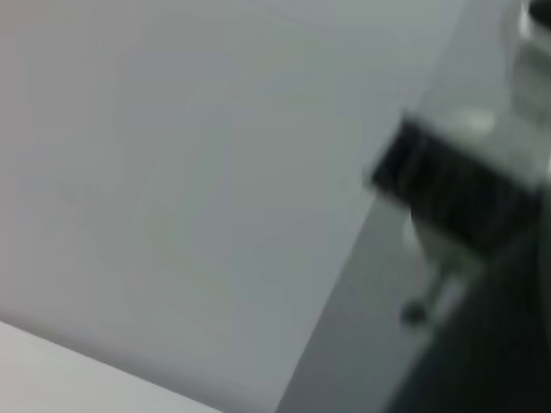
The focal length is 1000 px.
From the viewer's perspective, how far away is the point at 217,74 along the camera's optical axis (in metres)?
0.832

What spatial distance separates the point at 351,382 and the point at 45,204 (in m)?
0.708

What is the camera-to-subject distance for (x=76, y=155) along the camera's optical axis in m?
0.844

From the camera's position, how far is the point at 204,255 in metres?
0.861

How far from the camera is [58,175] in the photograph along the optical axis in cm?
84.7

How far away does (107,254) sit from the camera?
86.1cm

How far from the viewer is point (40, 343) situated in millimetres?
849

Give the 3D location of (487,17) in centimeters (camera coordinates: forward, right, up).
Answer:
(133.9, 28.4, 25.4)

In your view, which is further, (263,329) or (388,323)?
(388,323)

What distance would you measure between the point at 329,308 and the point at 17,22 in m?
0.721

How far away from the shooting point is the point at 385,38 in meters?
0.827

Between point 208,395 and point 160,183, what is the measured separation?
193 millimetres

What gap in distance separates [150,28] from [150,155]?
0.104 m

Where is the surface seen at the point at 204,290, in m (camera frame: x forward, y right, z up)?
(0.867, -0.061, -0.073)

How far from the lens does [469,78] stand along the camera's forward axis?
4.446 ft

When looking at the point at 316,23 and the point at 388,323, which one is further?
the point at 388,323

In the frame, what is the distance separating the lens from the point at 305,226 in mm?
857

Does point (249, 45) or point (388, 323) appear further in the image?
point (388, 323)

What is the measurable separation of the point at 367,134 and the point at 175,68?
168 mm

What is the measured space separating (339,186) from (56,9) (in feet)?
0.889

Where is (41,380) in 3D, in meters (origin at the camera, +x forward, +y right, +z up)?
(0.782, -0.179, -0.135)
